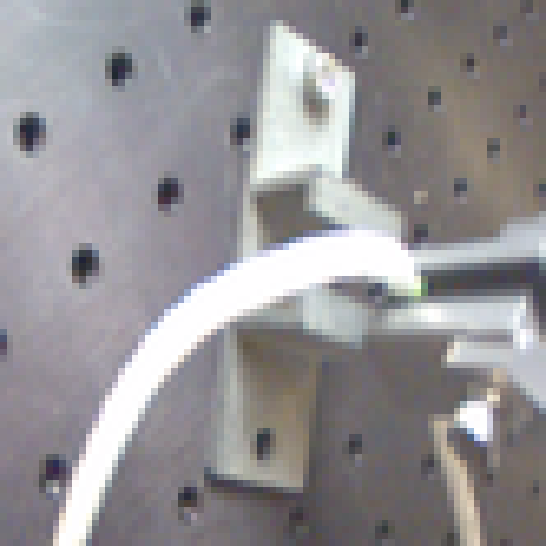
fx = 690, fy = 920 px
> Compare the depth of the surface at (95, 187) and the surface at (476, 108). Which is farther?
A) the surface at (476, 108)
B) the surface at (95, 187)
A
> Compare the depth of the surface at (16, 463) and the surface at (174, 246). Which is farther?
A) the surface at (16, 463)
B) the surface at (174, 246)
B
> Compare the depth of the surface at (338, 23) and the surface at (82, 3). Which is farther?
A) the surface at (82, 3)
B) the surface at (338, 23)
B
> How far away does the surface at (29, 542) sit from the point where this was shot?
A) 133 mm
B) 230 mm
A
> how far the surface at (29, 542) from the surface at (95, 187)
A) 171 mm
B) 58 mm
C) 34 mm
D) 100 mm
B
> Estimate the real-world distance between the surface at (476, 108) and the surface at (82, 3).
A) 37 mm
B) 73 mm
C) 280 mm
D) 143 mm
D
